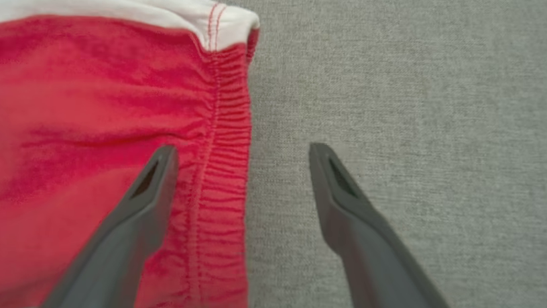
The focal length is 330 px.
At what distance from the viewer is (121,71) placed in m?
0.141

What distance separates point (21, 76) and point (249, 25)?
0.381 feet

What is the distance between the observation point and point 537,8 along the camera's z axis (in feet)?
0.614

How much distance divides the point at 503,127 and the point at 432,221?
57mm

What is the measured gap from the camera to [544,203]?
14.5 centimetres

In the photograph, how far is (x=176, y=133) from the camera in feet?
0.433

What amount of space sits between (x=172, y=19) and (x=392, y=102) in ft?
0.349

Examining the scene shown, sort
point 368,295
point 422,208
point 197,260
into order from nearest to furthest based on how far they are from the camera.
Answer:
1. point 368,295
2. point 197,260
3. point 422,208

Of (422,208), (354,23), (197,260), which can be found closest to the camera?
(197,260)

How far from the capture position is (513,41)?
17.6cm

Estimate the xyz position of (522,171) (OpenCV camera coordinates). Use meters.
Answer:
(0.103, 0.007, 0.150)

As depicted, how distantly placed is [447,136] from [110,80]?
0.153 metres

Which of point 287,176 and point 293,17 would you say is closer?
point 287,176

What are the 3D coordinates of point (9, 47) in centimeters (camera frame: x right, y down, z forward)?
(-13.5, -5.4, 14.7)

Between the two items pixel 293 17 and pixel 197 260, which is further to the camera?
pixel 293 17

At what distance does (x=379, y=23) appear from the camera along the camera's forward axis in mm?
179

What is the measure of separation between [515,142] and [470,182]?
0.099ft

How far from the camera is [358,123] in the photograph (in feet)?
0.510

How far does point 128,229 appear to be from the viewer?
7.4 cm

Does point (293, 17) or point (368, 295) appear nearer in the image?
point (368, 295)

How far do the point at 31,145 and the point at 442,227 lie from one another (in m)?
0.175

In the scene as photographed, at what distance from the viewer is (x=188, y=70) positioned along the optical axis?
0.135 metres

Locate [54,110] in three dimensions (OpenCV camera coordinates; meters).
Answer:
(-0.098, -0.019, 0.135)
